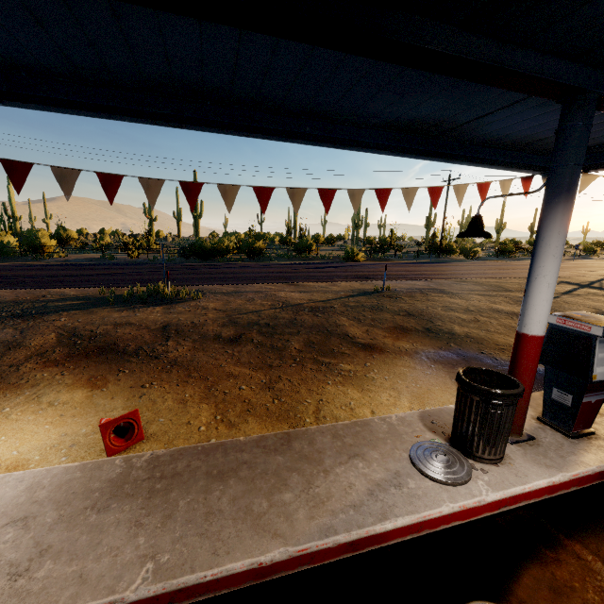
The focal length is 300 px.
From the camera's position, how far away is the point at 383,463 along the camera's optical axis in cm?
332

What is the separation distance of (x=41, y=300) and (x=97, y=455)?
863cm

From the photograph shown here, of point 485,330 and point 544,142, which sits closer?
point 544,142

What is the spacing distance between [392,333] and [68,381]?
6.89 m

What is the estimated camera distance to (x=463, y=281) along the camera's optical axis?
15.9 m

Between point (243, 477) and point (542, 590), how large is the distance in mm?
2603

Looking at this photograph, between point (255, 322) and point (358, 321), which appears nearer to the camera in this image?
point (255, 322)

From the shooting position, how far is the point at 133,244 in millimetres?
27656

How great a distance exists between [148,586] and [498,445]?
11.4 ft

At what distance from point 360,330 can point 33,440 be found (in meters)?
6.52

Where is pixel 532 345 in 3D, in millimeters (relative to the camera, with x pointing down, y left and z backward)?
(516, -2715, -3553)

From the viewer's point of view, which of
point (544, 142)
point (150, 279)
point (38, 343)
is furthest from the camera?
point (150, 279)

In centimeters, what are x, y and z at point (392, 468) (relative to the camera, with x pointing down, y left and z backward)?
(180, -97, -326)

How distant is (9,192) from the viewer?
131ft

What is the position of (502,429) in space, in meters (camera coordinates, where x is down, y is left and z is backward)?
(1.38, -2.16, -3.26)

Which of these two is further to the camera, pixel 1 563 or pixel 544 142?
pixel 544 142

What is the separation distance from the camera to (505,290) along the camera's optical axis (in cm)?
1384

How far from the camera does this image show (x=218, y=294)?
11047mm

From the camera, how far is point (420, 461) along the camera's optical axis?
3.31m

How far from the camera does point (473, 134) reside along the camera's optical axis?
16.0 ft

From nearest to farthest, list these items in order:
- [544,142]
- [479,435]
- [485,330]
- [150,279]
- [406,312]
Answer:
[479,435]
[544,142]
[485,330]
[406,312]
[150,279]

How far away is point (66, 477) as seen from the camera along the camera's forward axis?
9.79ft

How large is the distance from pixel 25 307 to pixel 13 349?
362 centimetres
